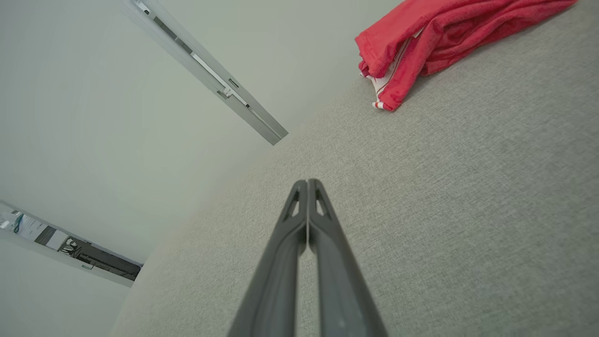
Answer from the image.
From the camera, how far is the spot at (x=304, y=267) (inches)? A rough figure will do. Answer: about 9 in
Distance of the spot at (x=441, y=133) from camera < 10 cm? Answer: nope
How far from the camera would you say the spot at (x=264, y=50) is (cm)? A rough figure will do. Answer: about 68 cm
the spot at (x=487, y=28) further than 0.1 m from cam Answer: yep
